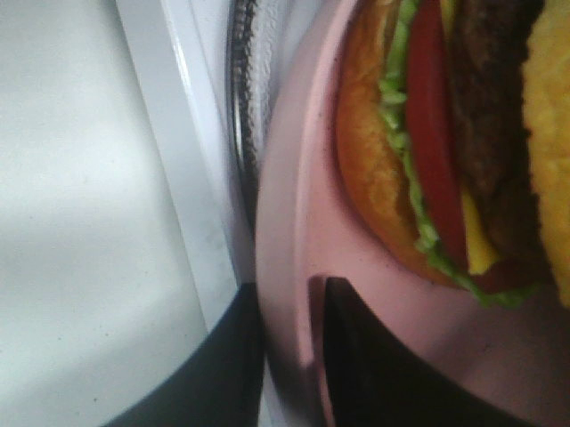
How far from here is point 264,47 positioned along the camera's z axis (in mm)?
121

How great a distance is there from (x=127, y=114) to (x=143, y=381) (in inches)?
3.49

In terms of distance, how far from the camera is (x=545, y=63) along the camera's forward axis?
84 millimetres

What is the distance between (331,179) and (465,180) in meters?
0.037

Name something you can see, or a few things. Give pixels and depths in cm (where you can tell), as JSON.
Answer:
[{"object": "burger", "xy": [427, 151], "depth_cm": 10.8}, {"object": "pink plate", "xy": [294, 222]}]

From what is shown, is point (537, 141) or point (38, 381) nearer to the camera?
point (537, 141)

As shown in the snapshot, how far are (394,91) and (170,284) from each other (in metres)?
0.098

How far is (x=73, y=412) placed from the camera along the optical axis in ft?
0.448

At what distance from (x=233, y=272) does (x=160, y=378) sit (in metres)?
0.057

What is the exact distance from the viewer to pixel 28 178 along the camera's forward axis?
127 millimetres

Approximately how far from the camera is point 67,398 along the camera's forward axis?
135mm

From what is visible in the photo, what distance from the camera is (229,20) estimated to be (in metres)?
0.119

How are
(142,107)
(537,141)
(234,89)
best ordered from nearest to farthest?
(537,141), (234,89), (142,107)

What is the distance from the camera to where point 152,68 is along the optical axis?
125 millimetres

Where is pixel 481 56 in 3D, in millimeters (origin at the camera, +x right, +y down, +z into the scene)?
(42, -31, 97)

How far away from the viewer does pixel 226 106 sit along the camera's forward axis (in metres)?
0.120

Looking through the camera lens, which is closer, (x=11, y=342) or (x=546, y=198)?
(x=546, y=198)

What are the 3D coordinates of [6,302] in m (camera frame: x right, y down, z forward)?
(-0.077, 0.029, 0.125)
